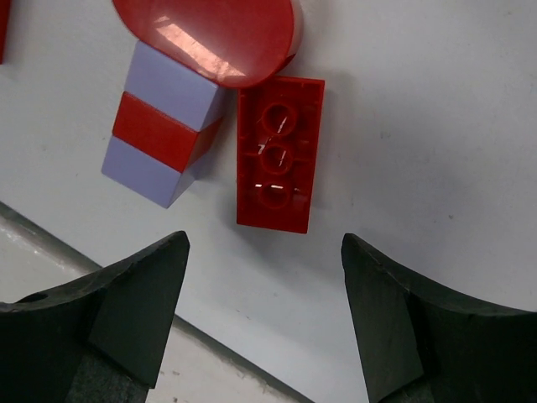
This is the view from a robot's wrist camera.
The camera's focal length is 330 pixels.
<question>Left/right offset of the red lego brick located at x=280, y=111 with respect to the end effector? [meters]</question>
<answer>right by 0.007 m</answer>
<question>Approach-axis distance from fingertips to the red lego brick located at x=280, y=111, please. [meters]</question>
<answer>0.025 m</answer>
